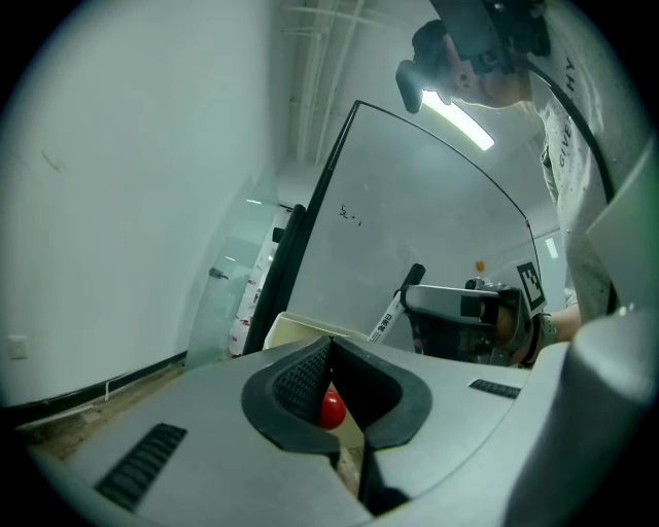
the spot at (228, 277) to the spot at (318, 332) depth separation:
146cm
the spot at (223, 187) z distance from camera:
127cm
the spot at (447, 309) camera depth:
12cm
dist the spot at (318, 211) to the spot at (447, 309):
24cm
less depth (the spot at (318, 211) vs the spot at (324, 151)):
The spot at (318, 211)
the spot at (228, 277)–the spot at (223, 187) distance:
99cm
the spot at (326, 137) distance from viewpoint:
223cm
